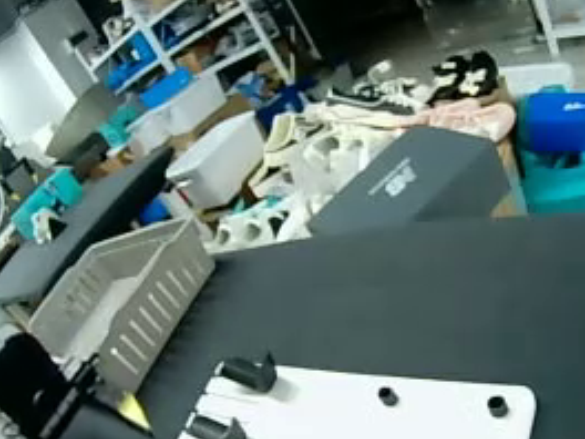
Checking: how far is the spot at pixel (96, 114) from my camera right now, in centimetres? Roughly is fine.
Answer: Approximately 416 centimetres.
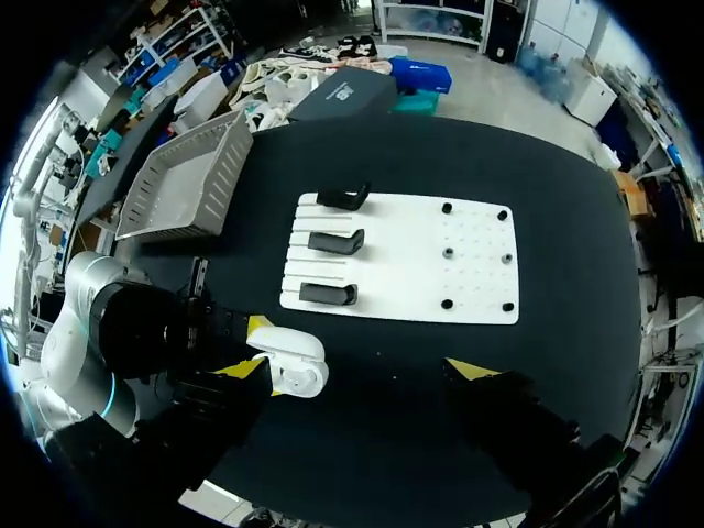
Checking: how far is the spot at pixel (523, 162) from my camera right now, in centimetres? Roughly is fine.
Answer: Approximately 28 centimetres.
